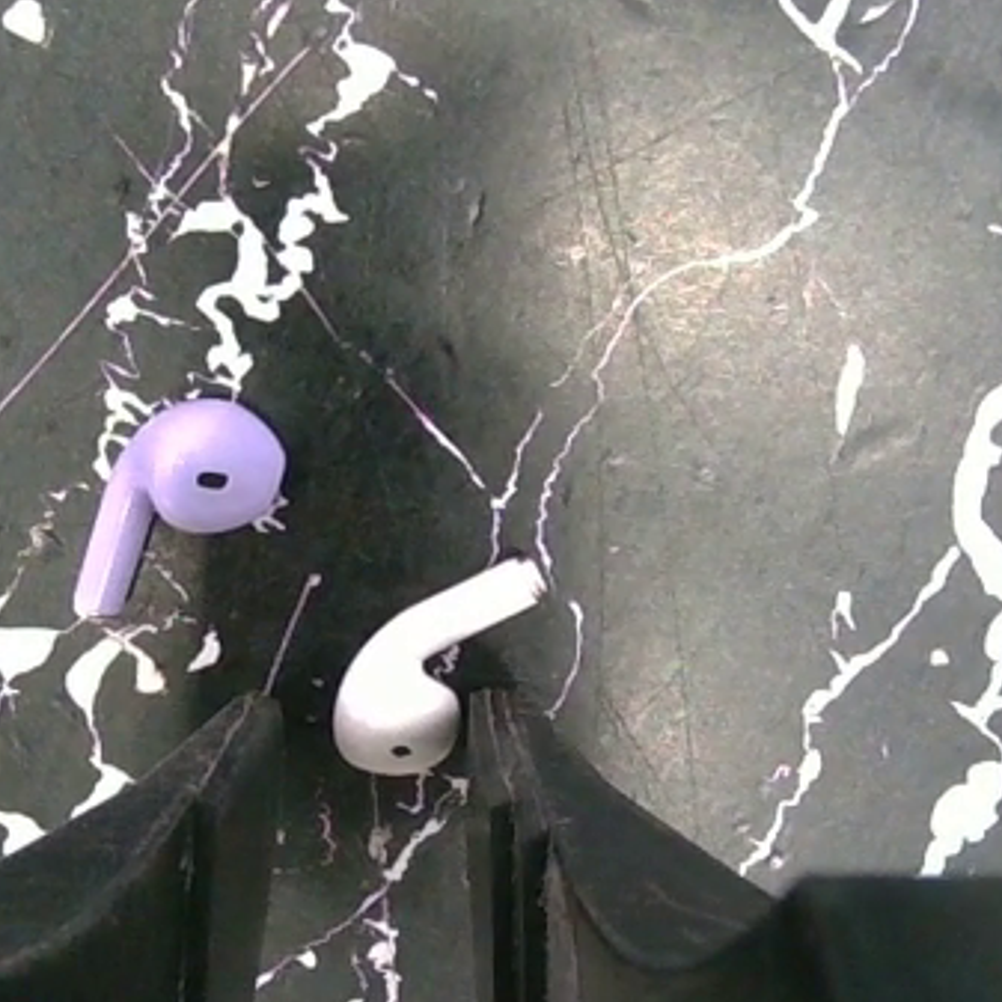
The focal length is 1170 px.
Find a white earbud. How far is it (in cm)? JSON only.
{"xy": [396, 679], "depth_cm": 14.4}
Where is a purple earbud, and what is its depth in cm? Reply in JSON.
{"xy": [182, 486], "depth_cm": 13.1}
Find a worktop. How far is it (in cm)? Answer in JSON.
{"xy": [970, 301], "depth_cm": 13.7}
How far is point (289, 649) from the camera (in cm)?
15.0
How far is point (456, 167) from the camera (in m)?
0.132
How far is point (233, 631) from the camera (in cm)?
14.9
